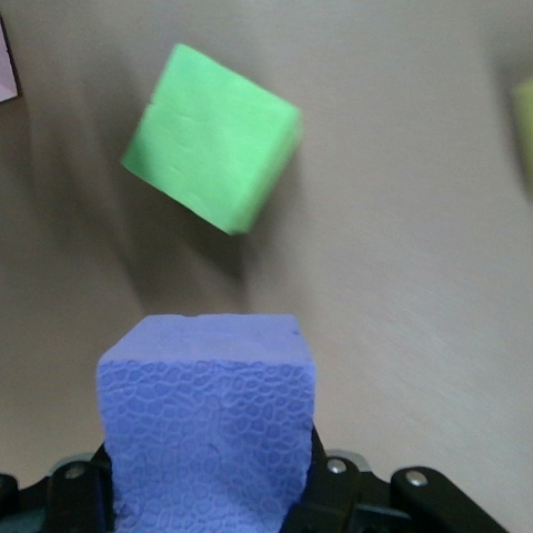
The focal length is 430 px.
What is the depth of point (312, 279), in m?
0.25
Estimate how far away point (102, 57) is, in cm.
24.8
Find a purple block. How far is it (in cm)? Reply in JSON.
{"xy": [207, 394], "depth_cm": 11.1}
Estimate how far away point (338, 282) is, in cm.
24.4
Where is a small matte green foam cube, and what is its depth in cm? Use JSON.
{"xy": [217, 138], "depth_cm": 18.4}
